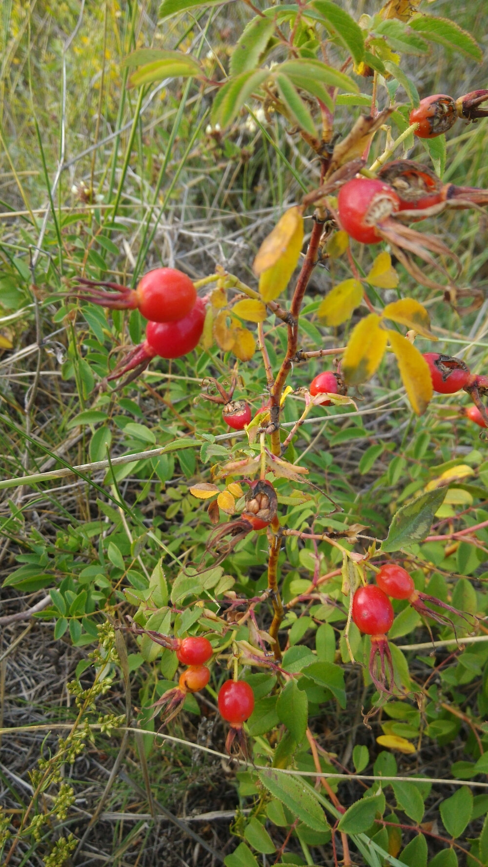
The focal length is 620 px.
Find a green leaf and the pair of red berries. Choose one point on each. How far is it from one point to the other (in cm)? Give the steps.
Green leaf: pixel (319, 73), depth ≈ 13.5 cm
Pair of red berries: pixel (160, 313), depth ≈ 14.5 cm
Difference across the image ≈ 6.1 cm
Depth difference = 14.5 - 13.5 = 1.0 cm
Total distance = √(difference across the image² + depth difference²) = √(6.1² + 1.0²) = 6.2 cm
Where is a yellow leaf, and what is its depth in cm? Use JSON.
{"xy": [280, 255], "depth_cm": 13.4}
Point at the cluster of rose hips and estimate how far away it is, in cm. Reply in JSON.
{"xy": [383, 614], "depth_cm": 20.1}
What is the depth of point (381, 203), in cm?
13.2
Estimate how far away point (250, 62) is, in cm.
14.0
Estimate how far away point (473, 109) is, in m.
0.183
